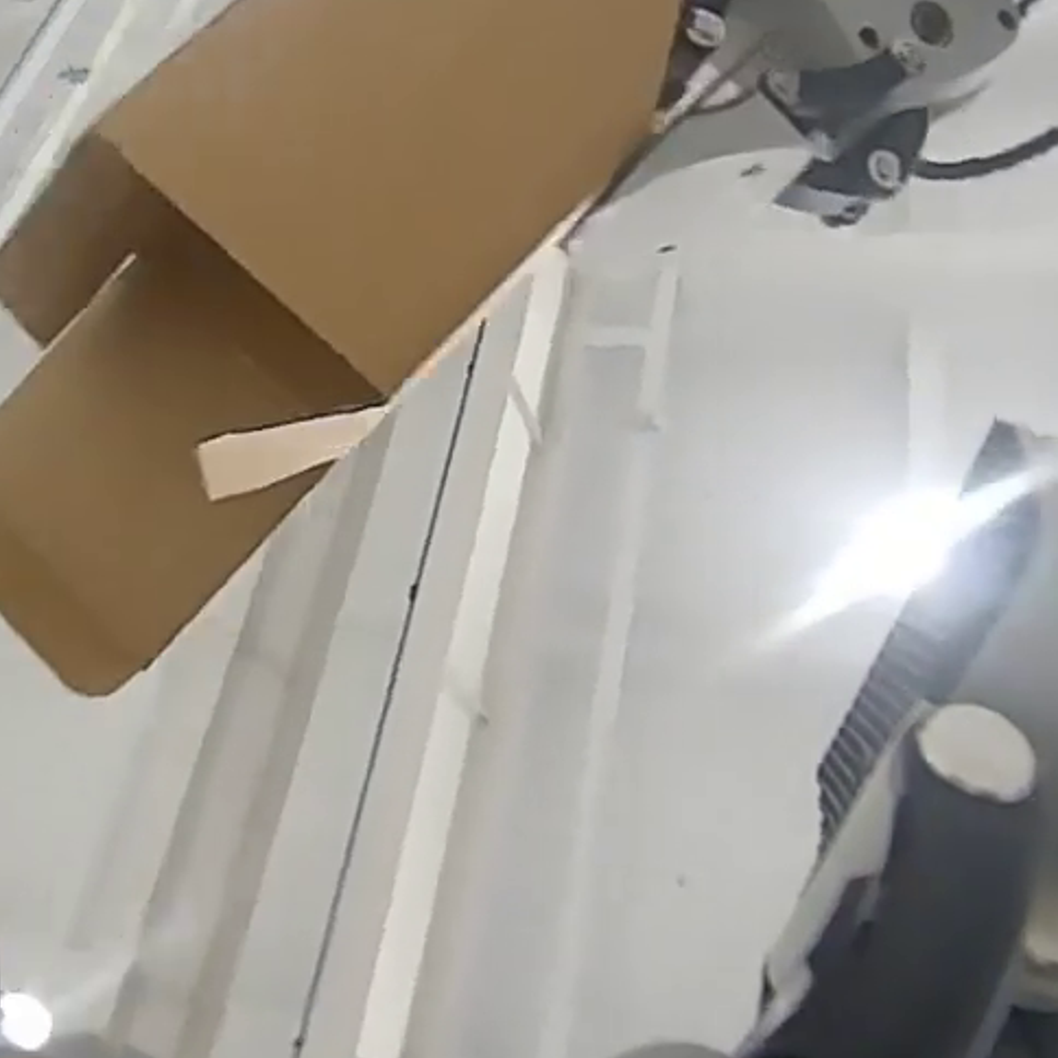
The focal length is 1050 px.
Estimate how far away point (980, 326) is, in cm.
433.7
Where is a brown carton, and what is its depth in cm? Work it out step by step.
Position in the image: (357, 149)
Endpoints: (160, 65), (447, 337)
Size in the image = √((447 − 160)² + (337 − 65)²) = 395 px
True size ≈ 7.8 cm
Distance = focal length × true size ÷ size in the image = 1050 × 7.8 ÷ 395 = 20.7 cm
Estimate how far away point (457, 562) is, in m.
4.38
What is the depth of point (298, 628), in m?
4.68
